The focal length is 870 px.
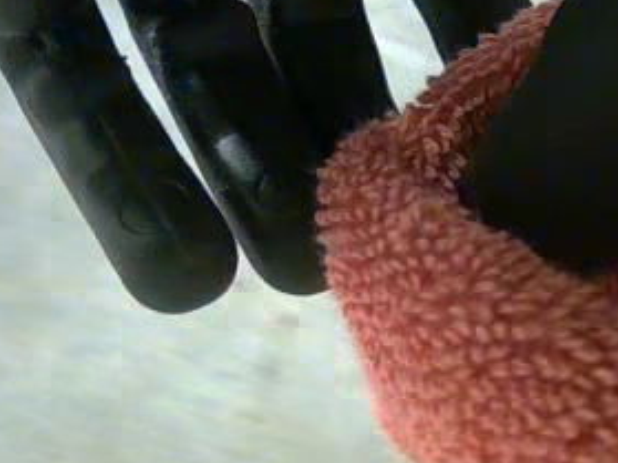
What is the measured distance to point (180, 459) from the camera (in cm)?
65.5

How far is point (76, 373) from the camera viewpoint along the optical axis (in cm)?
73.2

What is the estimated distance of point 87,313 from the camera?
2.494 feet

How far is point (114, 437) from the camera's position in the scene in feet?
2.253

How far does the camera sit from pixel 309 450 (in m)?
0.621

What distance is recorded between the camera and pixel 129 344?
0.728m

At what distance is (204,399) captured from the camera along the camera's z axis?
0.675 meters

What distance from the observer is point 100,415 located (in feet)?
2.302
